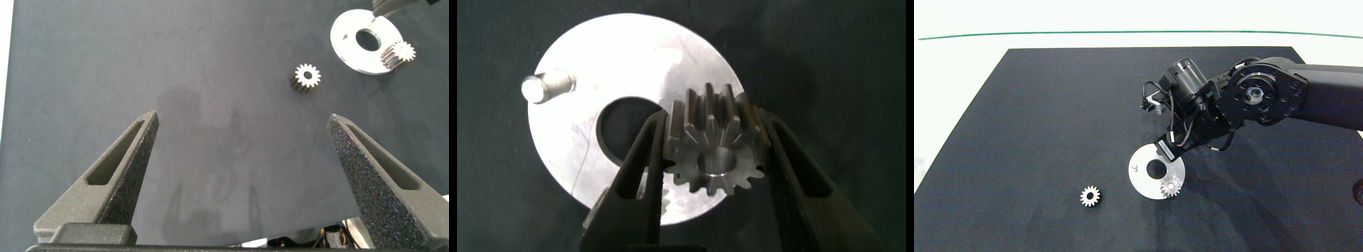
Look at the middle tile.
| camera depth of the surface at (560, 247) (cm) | 21.4 |
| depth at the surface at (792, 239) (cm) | 7.9 |
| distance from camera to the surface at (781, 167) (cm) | 8.6 |
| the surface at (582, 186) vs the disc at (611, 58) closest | disc at (611, 58) |
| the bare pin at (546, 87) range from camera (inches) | 5.0 |
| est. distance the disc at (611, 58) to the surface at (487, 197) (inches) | 6.1 |
